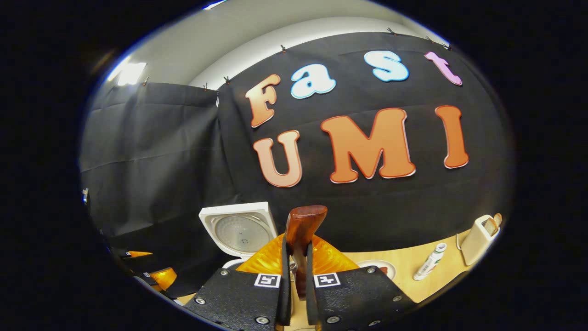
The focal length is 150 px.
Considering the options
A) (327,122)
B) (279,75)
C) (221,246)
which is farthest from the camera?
(279,75)

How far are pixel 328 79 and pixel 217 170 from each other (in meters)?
1.014

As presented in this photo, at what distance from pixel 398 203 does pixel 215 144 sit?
4.247ft

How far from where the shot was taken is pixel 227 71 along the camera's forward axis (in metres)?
1.023

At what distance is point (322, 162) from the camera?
675 mm

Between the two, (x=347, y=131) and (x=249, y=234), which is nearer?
(x=249, y=234)

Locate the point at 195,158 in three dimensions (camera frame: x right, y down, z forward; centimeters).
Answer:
(-71.0, -7.8, 87.2)

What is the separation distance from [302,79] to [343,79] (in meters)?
0.220

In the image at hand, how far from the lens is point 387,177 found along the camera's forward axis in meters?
0.531

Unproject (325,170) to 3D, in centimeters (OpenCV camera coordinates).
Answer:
(13.6, 1.4, 67.3)

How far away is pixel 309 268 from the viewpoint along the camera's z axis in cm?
7.6

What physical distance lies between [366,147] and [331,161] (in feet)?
0.566

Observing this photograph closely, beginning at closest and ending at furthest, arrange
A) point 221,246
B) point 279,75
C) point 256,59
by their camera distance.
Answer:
point 221,246 < point 279,75 < point 256,59

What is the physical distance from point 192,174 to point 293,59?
1.057 m

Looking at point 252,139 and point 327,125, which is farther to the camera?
point 252,139

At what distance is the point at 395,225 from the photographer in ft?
1.710

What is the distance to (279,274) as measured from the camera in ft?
0.227

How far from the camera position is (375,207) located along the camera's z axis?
56.9 cm

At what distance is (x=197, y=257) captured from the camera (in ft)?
2.045

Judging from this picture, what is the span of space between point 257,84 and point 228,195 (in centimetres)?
94.5

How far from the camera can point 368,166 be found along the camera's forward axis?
0.568 metres

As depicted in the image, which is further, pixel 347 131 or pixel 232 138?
pixel 232 138

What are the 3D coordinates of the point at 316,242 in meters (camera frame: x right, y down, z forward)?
(0.018, 0.074, 0.114)
